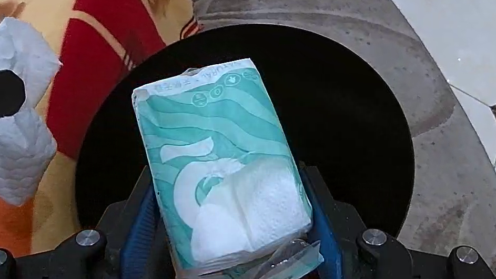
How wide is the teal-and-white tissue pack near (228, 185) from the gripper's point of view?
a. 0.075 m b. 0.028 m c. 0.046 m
c
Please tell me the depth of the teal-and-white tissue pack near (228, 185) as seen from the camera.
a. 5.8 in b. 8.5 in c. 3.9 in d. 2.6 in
c
